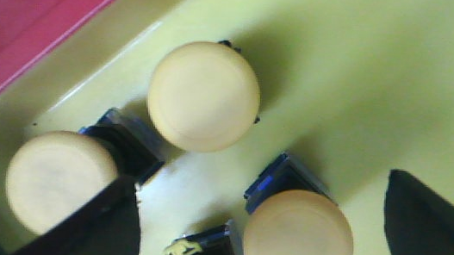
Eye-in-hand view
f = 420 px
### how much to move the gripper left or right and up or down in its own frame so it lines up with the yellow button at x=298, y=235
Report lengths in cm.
Right: 1.0 centimetres / down: 2.7 centimetres.

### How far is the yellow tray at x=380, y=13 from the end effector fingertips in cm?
13.4 centimetres.

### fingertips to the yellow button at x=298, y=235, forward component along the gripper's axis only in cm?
2.1 centimetres.

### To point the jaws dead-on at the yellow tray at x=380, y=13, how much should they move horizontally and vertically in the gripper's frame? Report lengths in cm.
Right: 5.7 centimetres / up: 3.2 centimetres.

